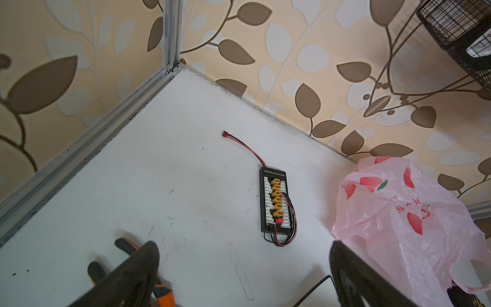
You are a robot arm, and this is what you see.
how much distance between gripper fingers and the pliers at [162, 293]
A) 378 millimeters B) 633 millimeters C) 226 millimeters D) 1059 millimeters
C) 226 millimeters

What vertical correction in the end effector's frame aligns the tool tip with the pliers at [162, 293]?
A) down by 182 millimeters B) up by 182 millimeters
A) down by 182 millimeters

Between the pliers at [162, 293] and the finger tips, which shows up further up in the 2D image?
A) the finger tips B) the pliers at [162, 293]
A) the finger tips

